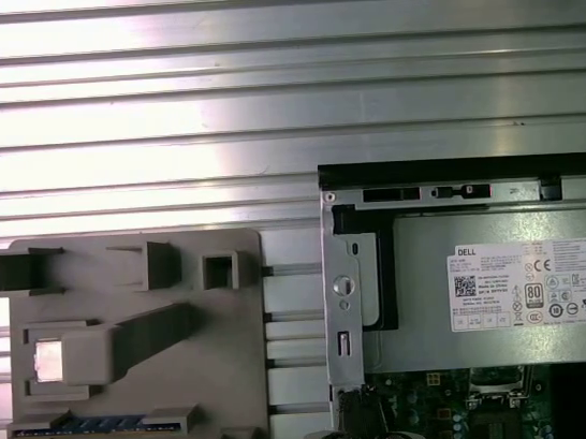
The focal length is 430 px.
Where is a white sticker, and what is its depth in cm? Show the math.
Position in the image: (547, 281)
Edge pixels: (524, 242), (529, 325)
Span in the image = sqrt((529 - 524)**2 + (325 - 242)**2) = 83 px
Actual span ~ 4.1 cm
Distance from the camera = focal length * actual span / span in the image = 430 * 4.1 / 83 = 21.2 cm
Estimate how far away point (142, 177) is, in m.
0.374
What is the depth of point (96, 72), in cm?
37.8
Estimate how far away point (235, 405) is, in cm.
36.1
